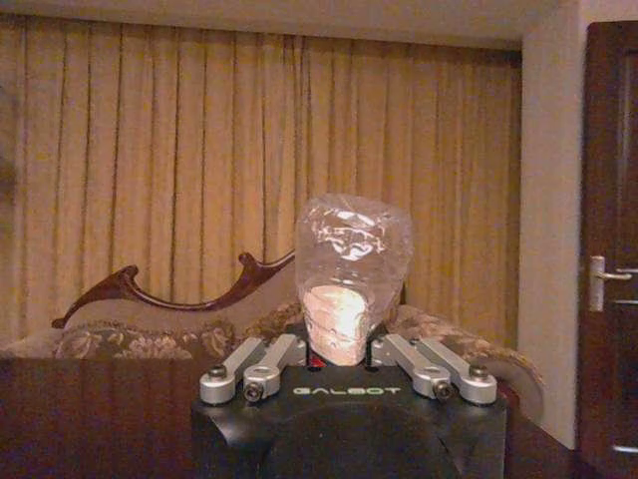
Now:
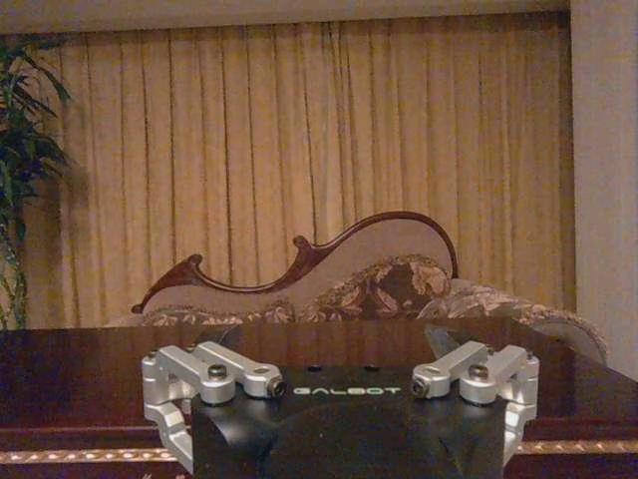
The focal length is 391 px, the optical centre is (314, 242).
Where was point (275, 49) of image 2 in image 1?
[235, 57]
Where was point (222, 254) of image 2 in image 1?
[164, 266]
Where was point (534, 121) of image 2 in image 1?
[486, 152]
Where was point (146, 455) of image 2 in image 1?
out of view
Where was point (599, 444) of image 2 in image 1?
out of view
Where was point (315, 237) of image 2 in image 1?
[264, 254]
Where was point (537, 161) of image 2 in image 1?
[487, 191]
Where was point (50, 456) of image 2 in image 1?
out of view
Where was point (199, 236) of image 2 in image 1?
[140, 244]
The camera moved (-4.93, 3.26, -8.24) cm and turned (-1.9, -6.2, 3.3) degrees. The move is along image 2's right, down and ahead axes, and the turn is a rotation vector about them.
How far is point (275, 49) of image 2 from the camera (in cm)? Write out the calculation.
In image 1: (235, 57)
Lens distortion: small
With the camera's turn undone = (235, 57) rotated by (1.9, 6.2, -3.3) degrees = (267, 48)
Shift in x = 267 − 275 = -8 px, too small to triangulate
Estimated depth ≈ 252.7 cm
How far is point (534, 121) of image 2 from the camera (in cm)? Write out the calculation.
In image 1: (486, 152)
Lens distortion: small
With the camera's turn undone = (486, 152) rotated by (1.9, 6.2, -3.3) degrees = (535, 121)
Shift in x = 535 − 534 = 1 px, too small to triangulate
Estimated depth ≈ 253.0 cm
